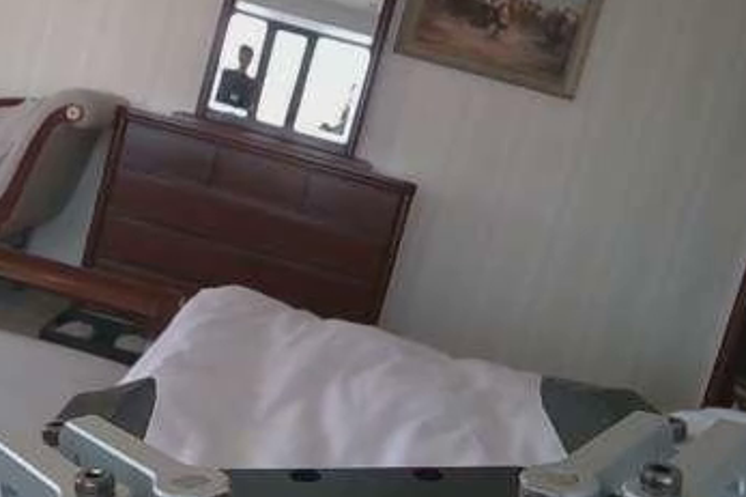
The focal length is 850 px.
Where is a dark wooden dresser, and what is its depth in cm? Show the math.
Position in the image: (207, 205)
Endpoints: (103, 182), (397, 256)
Size in the image = sqrt((397 - 103)**2 + (256 - 182)**2) = 303 px
Real size ~ 114.7 cm
Depth = focal length * real size / size in the image = 850 * 114.7 / 303 = 321.8 cm
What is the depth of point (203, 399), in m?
1.05
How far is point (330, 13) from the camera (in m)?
3.60
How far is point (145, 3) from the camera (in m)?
3.63
